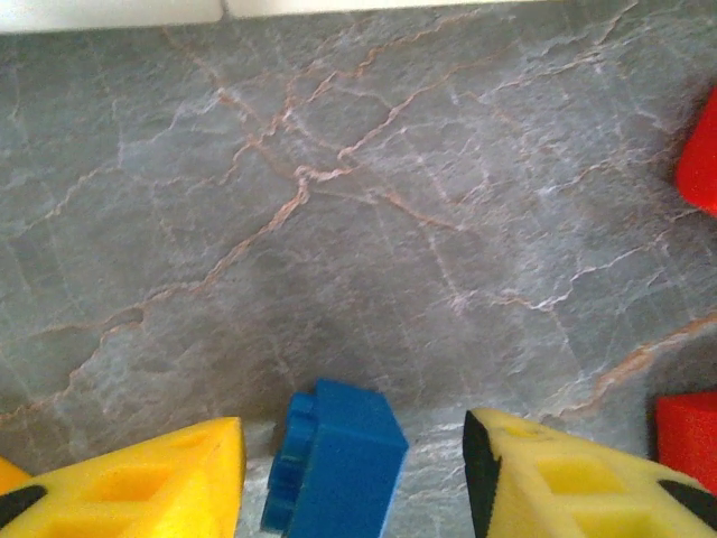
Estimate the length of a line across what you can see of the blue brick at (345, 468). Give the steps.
True size ≈ 2.5 cm
Opposite edges: (279, 450), (397, 483)
Size in the image = √((397 − 279)² + (483 − 450)²) = 123 px
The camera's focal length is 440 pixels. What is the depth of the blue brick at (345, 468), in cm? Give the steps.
Depth = focal length × true size ÷ size in the image = 440 × 2.5 ÷ 123 = 8.9 cm
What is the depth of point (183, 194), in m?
0.112
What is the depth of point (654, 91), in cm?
12.4
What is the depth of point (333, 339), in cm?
11.8
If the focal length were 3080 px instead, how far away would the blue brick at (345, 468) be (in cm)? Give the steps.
Depth = focal length × true size ÷ size in the image = 3080 × 2.5 ÷ 123 = 62.6 cm
